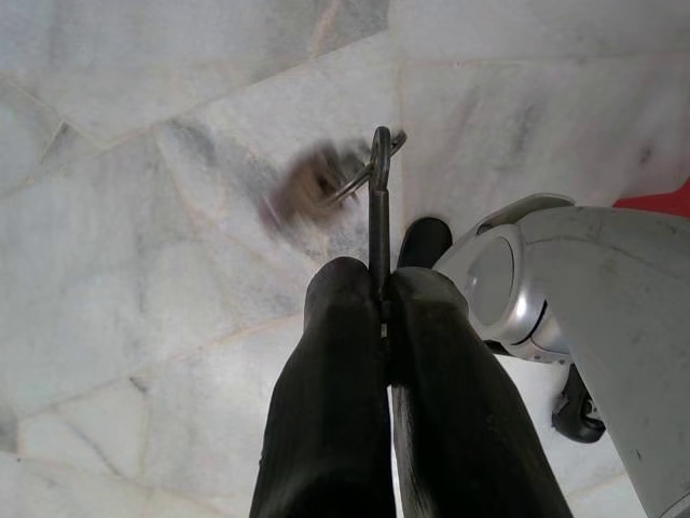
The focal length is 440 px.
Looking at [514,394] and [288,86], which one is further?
[288,86]

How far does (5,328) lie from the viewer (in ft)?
2.17

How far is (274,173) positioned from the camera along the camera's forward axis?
608 mm

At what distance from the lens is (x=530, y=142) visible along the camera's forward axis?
1.934ft

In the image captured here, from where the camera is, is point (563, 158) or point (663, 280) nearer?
point (663, 280)

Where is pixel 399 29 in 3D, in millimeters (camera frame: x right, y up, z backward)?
(69, 307, -578)

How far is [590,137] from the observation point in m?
0.59

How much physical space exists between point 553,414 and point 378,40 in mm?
585

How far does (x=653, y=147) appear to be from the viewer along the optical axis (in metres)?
0.59

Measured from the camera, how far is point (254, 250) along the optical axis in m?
0.62

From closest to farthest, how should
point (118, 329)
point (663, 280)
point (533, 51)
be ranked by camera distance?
point (663, 280) < point (533, 51) < point (118, 329)

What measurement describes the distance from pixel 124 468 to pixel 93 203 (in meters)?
0.41

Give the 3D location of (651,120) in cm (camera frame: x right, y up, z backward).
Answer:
(41.3, 18.9, -58.4)

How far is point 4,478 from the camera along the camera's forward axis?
68.8 centimetres

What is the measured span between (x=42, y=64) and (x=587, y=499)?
3.353 feet

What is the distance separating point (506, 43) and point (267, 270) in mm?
449

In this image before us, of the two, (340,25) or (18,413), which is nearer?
(340,25)

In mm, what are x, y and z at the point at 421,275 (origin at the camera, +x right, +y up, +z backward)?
(15, -3, -90)

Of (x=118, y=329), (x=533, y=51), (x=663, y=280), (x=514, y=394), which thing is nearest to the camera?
(x=514, y=394)

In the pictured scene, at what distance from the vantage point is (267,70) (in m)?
0.59

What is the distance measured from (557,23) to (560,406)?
1.749ft

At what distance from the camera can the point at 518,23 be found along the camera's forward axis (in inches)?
22.58

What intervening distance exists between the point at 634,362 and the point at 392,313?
0.432 ft
